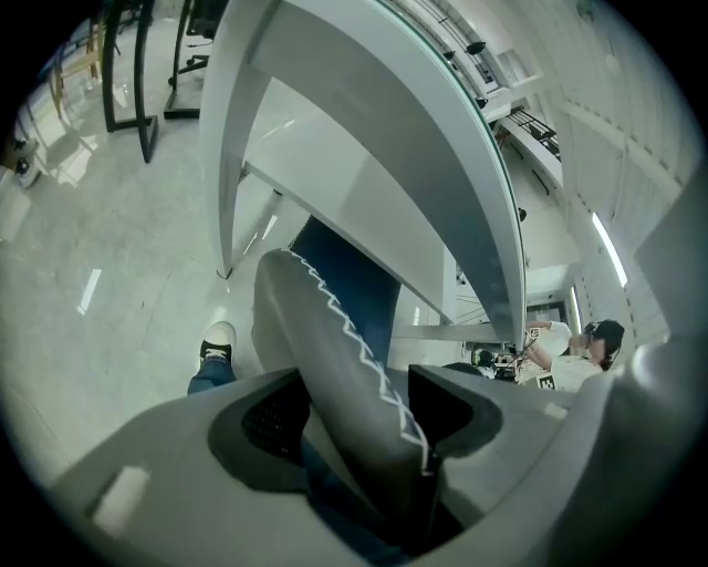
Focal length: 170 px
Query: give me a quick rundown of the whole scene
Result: Fisheye view of a bright indoor workspace with a shiny pale floor and white tables. A smooth grey curved piece with a white zigzag line along it sits in front of the gripper, with someone's blue-clad leg and a shoe nearby. Another person is over on the right, and there is dark-framed furniture at the upper left.
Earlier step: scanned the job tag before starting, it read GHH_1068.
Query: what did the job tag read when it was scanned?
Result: The job tag read GHH_1068.
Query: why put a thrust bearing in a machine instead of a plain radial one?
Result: A thrust bearing is made to carry loads along the shaft's axis, which a plain radial bearing handles poorly.
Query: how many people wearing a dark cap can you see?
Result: Just one
Query: How far would I have to move to get from the spot at (298,175) to the black-and-white shoe at (218,343) in a straight line (centimeters)?
Result: Around 62.6 cm.
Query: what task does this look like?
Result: Not clear from this frame; the gripper is just down beside a table, with no obvious job under way.
